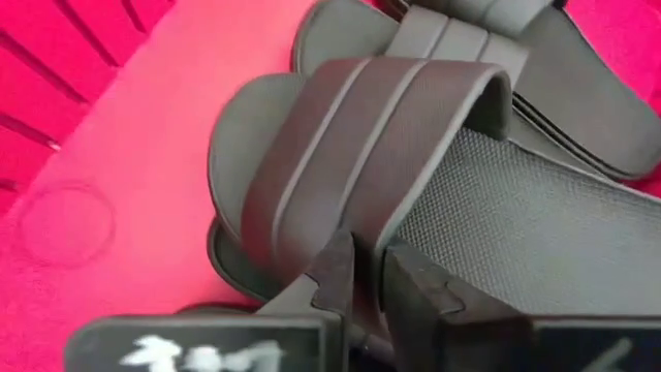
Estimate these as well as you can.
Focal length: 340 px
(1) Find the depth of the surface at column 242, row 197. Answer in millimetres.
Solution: Roughly 166mm
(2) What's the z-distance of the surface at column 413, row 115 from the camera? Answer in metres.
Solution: Roughly 0.111m
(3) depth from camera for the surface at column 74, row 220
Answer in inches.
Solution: Roughly 8.4in
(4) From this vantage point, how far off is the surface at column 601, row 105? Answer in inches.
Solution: Roughly 11.0in
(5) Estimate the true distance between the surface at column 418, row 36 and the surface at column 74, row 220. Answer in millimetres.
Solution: Roughly 250mm
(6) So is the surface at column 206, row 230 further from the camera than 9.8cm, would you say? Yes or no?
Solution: Yes
